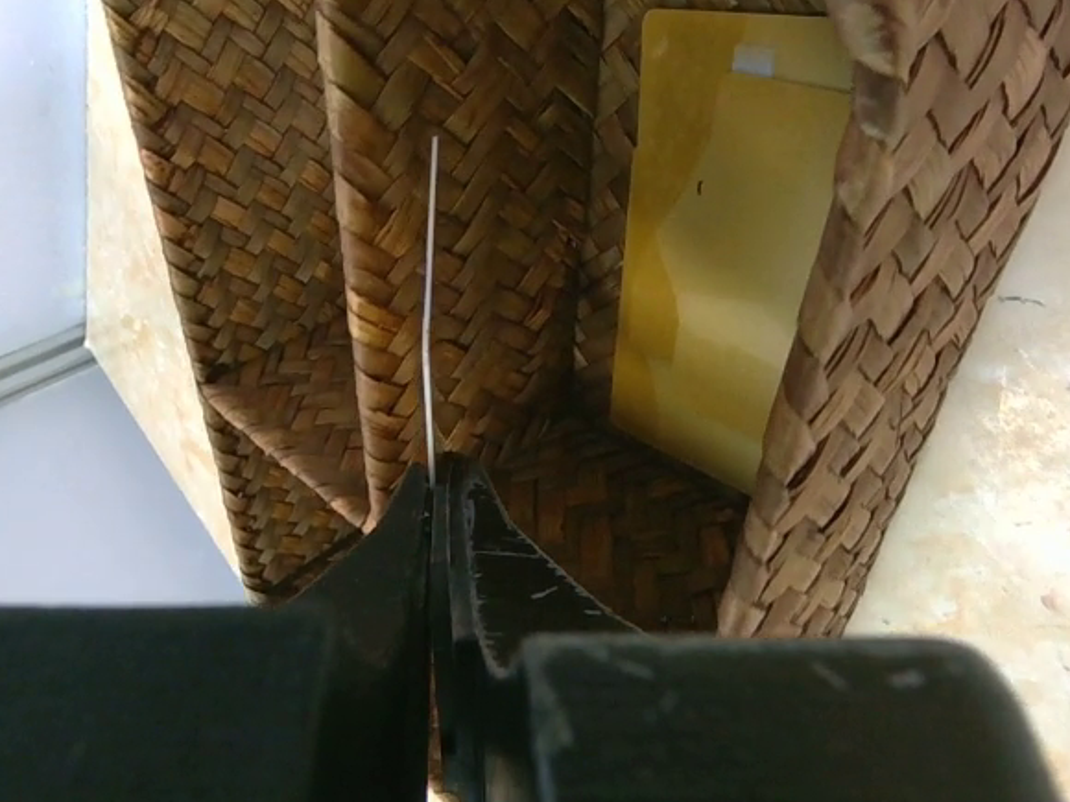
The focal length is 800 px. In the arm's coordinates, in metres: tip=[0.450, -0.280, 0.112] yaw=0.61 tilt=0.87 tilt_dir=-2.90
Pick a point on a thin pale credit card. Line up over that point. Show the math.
Thin pale credit card: at (428, 299)
Going straight down, the gripper lands at: (702, 324)
Offset right in the picture: about -0.039 m
Offset up in the picture: about 0.012 m
Picture right, in the arm's axes = (cos(yaw), sin(yaw)) = (cos(0.61), sin(0.61)) = (0.820, 0.573)
Picture up, in the arm's axes = (-sin(yaw), cos(yaw)) = (-0.573, 0.820)
Move = offset right * picture right + offset up * picture up = -0.039 * (0.820, 0.573) + 0.012 * (-0.573, 0.820) = (-0.039, -0.013) m
Target = tip + move = (0.450, -0.280) + (-0.039, -0.013) = (0.411, -0.293) m
Distance to move = sqrt((-0.039)^2 + (-0.013)^2) = 0.041 m
Already lined up (within 0.02 m)? 0.041 >= 0.02, so no
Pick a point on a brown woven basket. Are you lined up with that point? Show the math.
Brown woven basket: at (264, 207)
Going straight down, the gripper lands at: (702, 324)
Offset right in the picture: about -0.132 m
Offset up in the picture: about 0.003 m
Picture right, in the arm's axes = (cos(yaw), sin(yaw)) = (cos(0.61), sin(0.61)) = (0.820, 0.573)
Picture up, in the arm's axes = (-sin(yaw), cos(yaw)) = (-0.573, 0.820)
Move = offset right * picture right + offset up * picture up = -0.132 * (0.820, 0.573) + 0.003 * (-0.573, 0.820) = (-0.110, -0.073) m
Target = tip + move = (0.450, -0.280) + (-0.110, -0.073) = (0.340, -0.353) m
Distance to move = sqrt((-0.110)^2 + (-0.073)^2) = 0.132 m
Lined up (within 0.02 m)? 0.132 >= 0.02, so no
